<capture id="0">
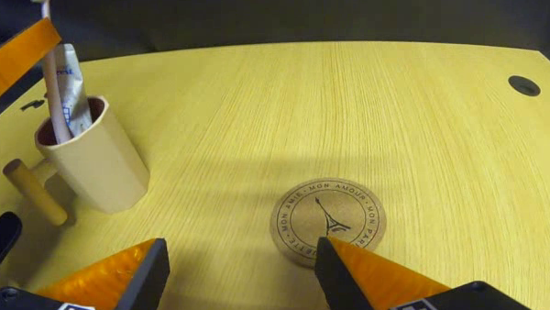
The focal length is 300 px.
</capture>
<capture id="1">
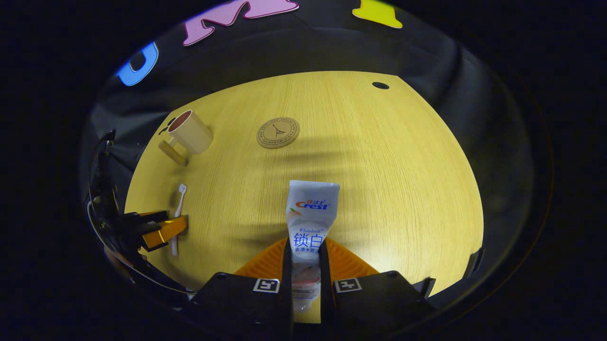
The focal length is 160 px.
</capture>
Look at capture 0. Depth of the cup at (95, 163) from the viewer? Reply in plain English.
The camera is 0.204 metres from the cup at (95, 163).

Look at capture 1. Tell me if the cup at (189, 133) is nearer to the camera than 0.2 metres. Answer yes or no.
no

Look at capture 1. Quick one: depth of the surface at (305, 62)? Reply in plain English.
Its depth is about 0.401 metres.

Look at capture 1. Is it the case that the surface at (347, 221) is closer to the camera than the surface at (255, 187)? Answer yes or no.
yes

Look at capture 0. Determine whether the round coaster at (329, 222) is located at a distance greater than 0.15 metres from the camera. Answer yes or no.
yes

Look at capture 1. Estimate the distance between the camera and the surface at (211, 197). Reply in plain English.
It's roughly 0.252 metres from the lens.

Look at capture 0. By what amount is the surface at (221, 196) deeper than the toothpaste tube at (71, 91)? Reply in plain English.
The surface at (221, 196) is 0.077 metres farther back.

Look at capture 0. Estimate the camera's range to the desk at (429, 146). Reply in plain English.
The desk at (429, 146) sits about 0.270 metres away.

